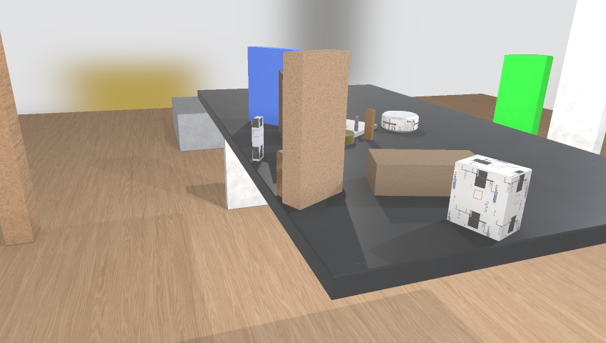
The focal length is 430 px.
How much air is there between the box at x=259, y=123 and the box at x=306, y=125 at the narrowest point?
Around 158 mm
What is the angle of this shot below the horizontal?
Around 20 degrees
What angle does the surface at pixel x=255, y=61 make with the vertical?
Around 0 degrees
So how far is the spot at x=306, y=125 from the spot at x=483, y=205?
Around 235 mm
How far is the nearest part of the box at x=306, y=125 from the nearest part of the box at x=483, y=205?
Around 157 mm
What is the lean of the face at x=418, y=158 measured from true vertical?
Around 90 degrees
